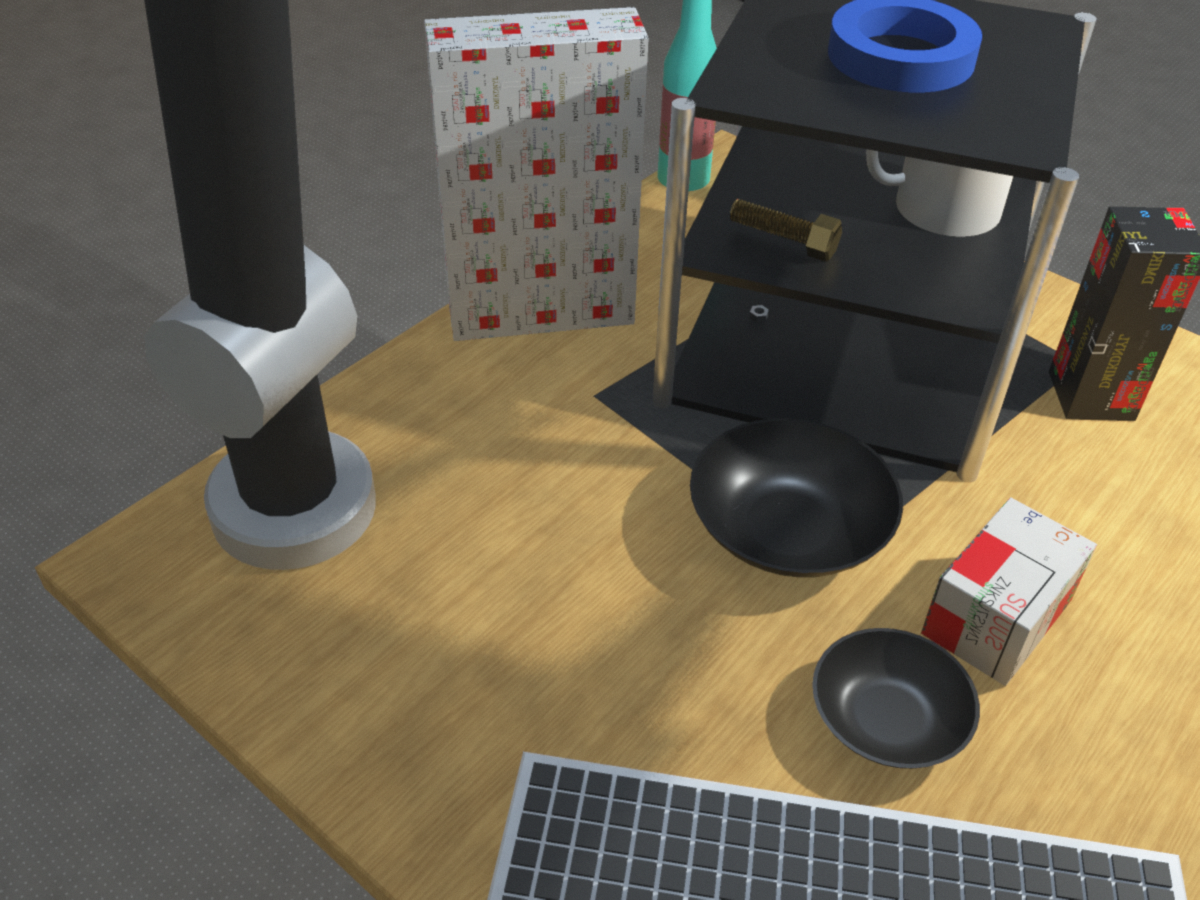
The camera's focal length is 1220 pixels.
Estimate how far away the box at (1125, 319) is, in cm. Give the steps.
Real size: about 19.5 cm
Edges: (1089, 419), (1166, 208)
Size in the image = sqrt((1166 - 1089)^2 + (419 - 208)^2) = 225 px
Depth = focal length * real size / size in the image = 1220 * 19.5 / 225 = 105.7 cm
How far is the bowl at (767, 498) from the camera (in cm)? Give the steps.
Real size: about 16.9 cm
Edges: (691, 498), (902, 498)
Size in the image = 902 - 691 = 211 px
Depth = focal length * real size / size in the image = 1220 * 16.9 / 211 = 97.7 cm
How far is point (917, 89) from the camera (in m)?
0.916
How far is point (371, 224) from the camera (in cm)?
261.9
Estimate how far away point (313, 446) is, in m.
0.924
